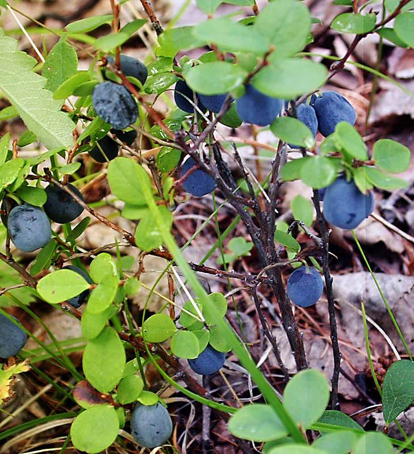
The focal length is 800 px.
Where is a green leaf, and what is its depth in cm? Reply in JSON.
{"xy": [289, 78], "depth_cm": 14.1}
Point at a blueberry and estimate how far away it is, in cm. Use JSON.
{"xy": [346, 204], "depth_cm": 15.7}
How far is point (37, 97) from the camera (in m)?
0.195
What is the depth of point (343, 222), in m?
0.160
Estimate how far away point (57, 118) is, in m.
0.192
